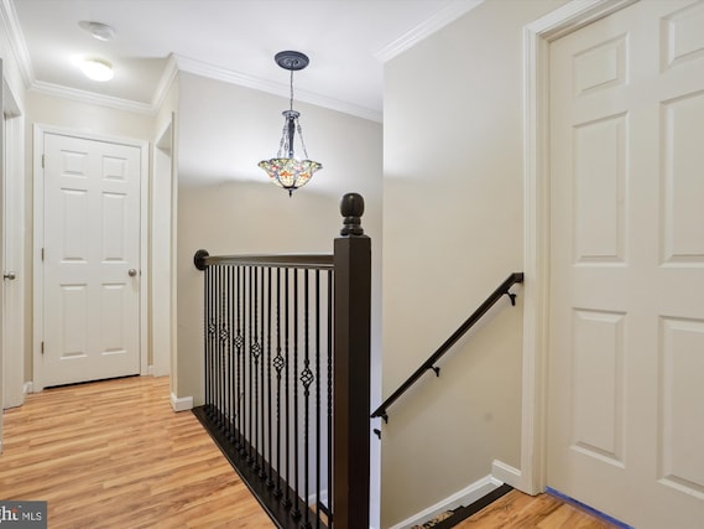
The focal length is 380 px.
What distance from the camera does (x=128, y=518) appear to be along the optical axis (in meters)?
1.58

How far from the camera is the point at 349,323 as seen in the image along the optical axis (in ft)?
3.70

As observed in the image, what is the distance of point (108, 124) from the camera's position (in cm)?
340

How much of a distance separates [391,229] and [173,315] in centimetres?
167

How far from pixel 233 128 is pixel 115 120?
1.30 m

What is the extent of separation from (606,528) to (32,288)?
3.98 m

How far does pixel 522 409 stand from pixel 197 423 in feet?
6.48

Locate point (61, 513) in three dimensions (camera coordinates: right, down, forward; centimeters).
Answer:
(-120, 103, 161)

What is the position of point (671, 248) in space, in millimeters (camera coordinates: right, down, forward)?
(1170, -60, 1389)

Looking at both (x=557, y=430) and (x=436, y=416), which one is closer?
(x=557, y=430)

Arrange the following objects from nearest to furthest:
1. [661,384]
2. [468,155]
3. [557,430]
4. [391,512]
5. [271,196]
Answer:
[661,384] < [557,430] < [468,155] < [391,512] < [271,196]

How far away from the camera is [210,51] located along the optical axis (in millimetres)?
2618

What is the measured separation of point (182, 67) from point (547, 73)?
2.35 metres

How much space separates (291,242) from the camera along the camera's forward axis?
3.25 meters

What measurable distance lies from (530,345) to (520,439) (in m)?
0.44

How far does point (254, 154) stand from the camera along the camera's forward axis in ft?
9.96

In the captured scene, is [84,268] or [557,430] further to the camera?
[84,268]

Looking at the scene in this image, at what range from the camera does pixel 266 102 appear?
310 centimetres

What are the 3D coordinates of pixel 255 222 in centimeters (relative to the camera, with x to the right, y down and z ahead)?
(-77, -34, 307)

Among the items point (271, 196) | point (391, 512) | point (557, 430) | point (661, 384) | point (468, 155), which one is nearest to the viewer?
point (661, 384)

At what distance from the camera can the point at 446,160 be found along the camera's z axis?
219cm

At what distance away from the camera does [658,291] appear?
142 cm

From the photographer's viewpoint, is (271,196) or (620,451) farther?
(271,196)
